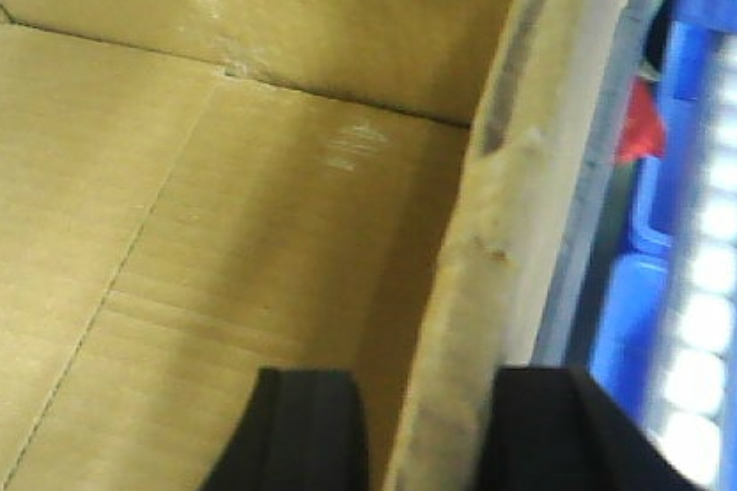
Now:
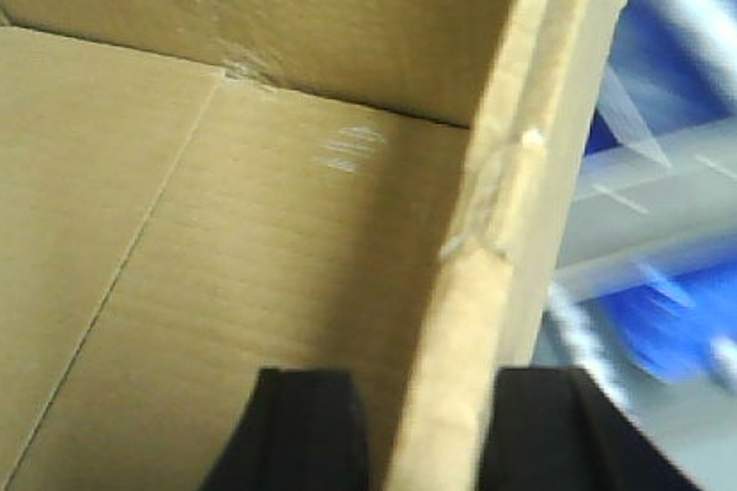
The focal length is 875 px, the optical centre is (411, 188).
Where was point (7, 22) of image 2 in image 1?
[7, 20]
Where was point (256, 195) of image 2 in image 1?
[255, 195]
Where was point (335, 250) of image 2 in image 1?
[334, 250]
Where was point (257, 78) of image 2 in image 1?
[257, 77]
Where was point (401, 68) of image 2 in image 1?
[400, 67]
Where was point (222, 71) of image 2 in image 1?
[222, 70]
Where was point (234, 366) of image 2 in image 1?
[235, 364]
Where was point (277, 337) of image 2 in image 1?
[278, 336]
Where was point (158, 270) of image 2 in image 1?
[157, 269]
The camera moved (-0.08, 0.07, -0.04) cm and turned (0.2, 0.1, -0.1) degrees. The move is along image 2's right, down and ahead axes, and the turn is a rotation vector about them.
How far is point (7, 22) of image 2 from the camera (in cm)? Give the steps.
Same point in image 1: (7, 20)
Lens distortion: small
Without the rotation = (7, 20) rotated by (-0.2, -0.1, 0.1) degrees = (6, 22)
Shift in x = 6 - 7 = -1 px, too small to triangulate
Estimated depth ≈ 40.0 cm
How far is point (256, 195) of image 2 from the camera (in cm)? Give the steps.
Same point in image 1: (255, 195)
Lens distortion: small
Without the rotation = (255, 195) rotated by (-0.2, -0.1, 0.1) degrees = (253, 198)
Shift in x = 253 - 256 = -3 px, too small to triangulate
Estimated depth ≈ 33.6 cm
